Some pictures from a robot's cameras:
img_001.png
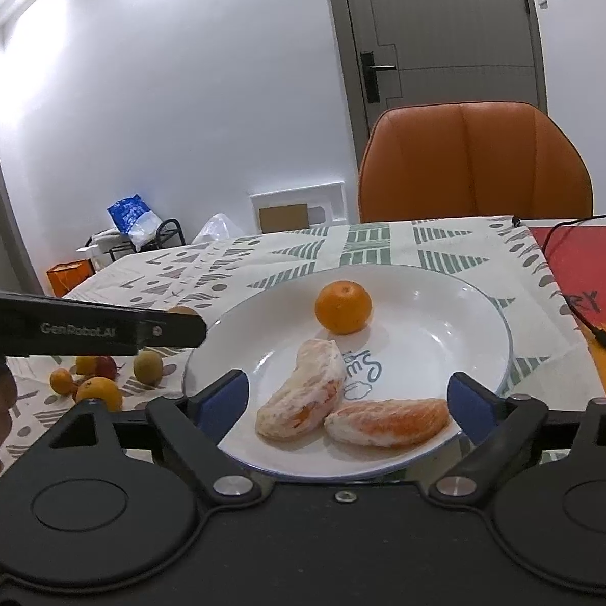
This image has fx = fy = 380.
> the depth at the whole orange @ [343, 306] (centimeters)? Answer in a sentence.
That's 28.1 centimeters.
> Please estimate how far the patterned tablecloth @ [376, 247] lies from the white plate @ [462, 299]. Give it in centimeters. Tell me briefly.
approx 19.2 centimeters
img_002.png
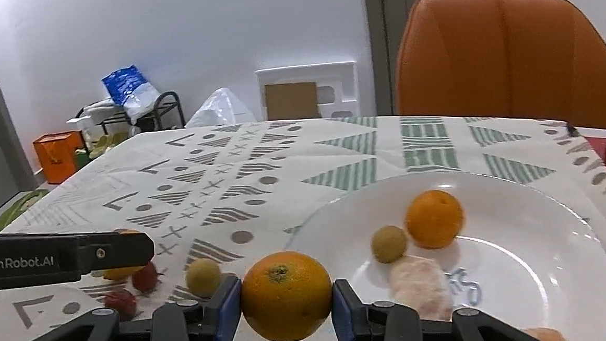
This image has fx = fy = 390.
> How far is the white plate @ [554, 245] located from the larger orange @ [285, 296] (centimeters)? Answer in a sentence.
My estimate is 19.8 centimeters.
